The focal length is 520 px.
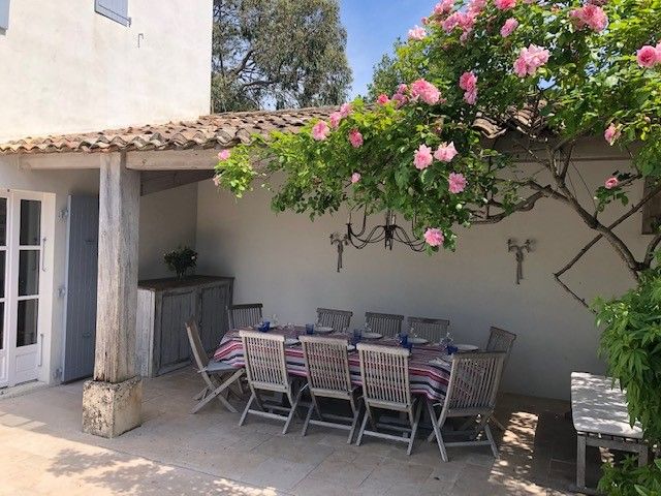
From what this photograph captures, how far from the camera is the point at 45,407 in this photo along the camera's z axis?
579 centimetres

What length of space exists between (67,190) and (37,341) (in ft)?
6.34

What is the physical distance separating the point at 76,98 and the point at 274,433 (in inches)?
190

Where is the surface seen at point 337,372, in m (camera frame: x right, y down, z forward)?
(0.07, 1.22, 5.07)

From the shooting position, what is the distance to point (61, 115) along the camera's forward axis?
21.1 feet

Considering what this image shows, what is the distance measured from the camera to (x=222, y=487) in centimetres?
415

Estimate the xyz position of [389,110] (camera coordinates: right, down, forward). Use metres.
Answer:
(0.37, -0.87, 3.25)

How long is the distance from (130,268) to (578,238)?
17.9ft

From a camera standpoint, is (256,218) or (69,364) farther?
(256,218)

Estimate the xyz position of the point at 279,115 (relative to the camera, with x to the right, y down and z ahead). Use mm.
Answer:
(-676, -1755, 6848)

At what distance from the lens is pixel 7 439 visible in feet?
16.1

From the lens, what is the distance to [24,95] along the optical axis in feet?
19.7

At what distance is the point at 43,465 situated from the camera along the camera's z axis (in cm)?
443

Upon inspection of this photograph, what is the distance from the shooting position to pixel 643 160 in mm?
2777

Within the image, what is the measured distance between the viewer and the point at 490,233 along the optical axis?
7.16 meters

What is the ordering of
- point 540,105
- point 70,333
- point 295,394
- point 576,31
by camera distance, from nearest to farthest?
point 576,31 → point 540,105 → point 295,394 → point 70,333

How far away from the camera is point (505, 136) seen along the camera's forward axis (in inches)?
175

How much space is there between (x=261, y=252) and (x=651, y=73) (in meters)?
6.80

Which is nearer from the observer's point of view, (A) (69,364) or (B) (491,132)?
(B) (491,132)

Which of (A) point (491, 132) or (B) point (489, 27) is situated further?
(A) point (491, 132)

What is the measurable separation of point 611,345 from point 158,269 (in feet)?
24.6

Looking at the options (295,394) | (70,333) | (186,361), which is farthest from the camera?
(186,361)

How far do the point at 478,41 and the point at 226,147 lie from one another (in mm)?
2195
